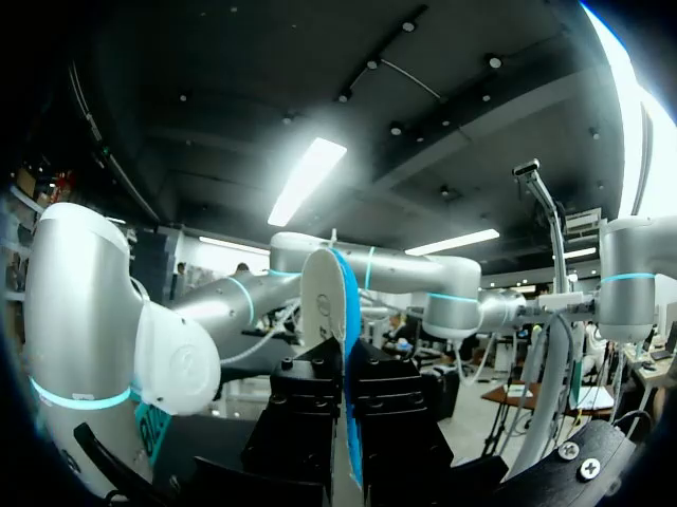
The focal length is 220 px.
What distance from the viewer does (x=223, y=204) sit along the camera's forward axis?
4.525 metres

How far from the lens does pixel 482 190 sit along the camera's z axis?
10.026 ft

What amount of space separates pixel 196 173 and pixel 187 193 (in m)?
1.036

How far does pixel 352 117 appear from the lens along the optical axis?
7.140 feet

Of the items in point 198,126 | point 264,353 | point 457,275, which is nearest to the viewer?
point 457,275

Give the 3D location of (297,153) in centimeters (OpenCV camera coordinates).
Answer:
(-66.5, -151.1, 286.0)

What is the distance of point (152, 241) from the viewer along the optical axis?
1.272 meters

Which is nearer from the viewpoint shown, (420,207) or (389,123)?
(389,123)

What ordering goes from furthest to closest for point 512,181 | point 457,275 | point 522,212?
point 522,212, point 512,181, point 457,275

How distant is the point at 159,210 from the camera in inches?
177.20

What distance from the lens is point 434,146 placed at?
1955 mm

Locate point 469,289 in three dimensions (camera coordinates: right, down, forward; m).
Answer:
(0.275, 0.065, 0.439)

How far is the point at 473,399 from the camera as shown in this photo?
217.1 centimetres

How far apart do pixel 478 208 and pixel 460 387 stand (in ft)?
10.431

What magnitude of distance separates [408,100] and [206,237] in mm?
5696

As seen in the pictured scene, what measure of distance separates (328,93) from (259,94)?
0.785m

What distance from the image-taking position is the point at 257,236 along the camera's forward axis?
5693 mm

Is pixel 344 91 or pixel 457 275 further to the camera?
pixel 344 91

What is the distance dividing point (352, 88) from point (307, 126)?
31.83 inches

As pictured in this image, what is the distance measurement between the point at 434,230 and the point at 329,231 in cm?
242.6

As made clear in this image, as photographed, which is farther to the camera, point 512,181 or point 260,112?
point 512,181

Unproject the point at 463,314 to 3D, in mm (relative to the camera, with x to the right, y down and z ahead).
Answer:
(261, 118, 431)

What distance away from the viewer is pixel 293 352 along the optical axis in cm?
173.4
